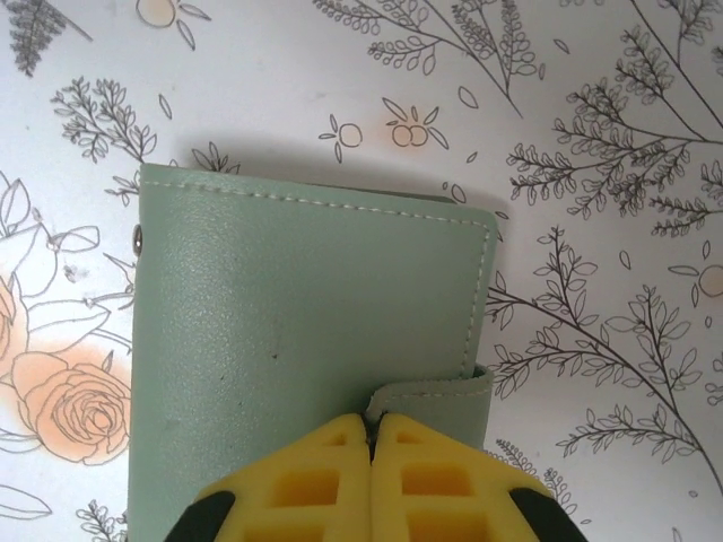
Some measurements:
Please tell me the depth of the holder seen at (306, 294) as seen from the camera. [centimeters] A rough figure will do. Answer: That's 9 centimeters.
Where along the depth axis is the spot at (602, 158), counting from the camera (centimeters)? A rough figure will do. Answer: It's 11 centimeters away.
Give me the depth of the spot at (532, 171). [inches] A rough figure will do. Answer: I'd say 4 inches.
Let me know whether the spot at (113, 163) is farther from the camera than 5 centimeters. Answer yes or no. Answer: Yes
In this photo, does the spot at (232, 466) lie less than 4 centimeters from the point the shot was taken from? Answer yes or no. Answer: No
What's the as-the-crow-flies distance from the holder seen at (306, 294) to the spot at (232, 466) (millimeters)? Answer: My estimate is 43 millimeters.
